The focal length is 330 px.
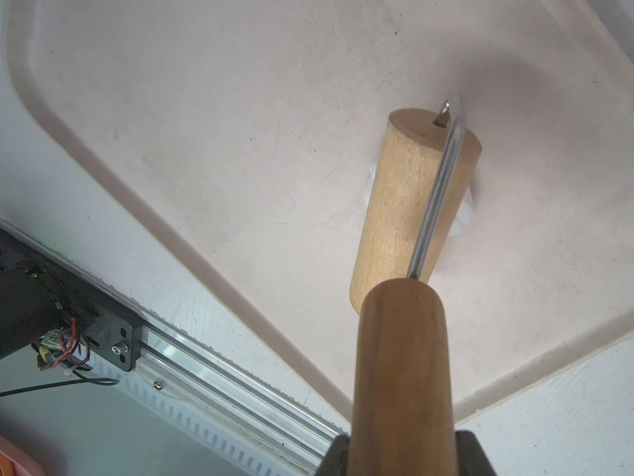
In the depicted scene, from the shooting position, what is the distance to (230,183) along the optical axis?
240mm

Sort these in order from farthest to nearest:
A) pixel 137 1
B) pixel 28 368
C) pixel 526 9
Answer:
pixel 28 368 → pixel 137 1 → pixel 526 9

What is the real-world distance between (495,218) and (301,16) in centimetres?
14.4

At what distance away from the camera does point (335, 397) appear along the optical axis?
274mm

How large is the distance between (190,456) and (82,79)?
0.364 m

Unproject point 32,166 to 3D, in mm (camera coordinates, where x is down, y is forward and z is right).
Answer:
(-53, 318, -225)

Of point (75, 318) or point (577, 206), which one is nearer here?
point (577, 206)

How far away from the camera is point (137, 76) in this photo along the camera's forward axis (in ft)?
0.782

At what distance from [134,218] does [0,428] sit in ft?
1.668

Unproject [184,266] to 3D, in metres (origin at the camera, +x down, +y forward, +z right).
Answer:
(0.022, 0.282, -0.100)

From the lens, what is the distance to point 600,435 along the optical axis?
7.46 inches

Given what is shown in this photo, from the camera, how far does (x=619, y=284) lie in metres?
0.156

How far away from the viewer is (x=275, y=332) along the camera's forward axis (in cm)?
27.5

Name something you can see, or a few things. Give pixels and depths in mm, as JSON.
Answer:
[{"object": "wooden handle", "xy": [400, 356], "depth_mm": 84}]

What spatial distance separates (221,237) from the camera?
0.857 ft

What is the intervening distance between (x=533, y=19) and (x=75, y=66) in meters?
0.280

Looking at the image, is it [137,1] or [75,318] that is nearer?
[137,1]

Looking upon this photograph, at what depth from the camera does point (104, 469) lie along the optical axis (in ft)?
1.644
